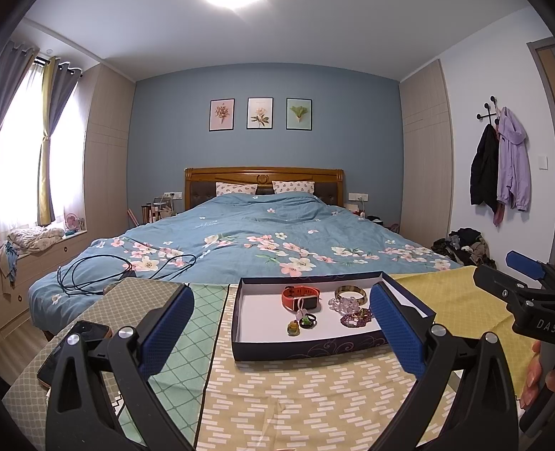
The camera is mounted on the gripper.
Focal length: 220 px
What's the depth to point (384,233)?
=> 1.25 m.
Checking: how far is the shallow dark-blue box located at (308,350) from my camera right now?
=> 0.23 m.
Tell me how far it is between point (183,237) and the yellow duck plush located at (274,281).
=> No yellow duck plush in this image.
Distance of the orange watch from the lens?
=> 0.34 m.
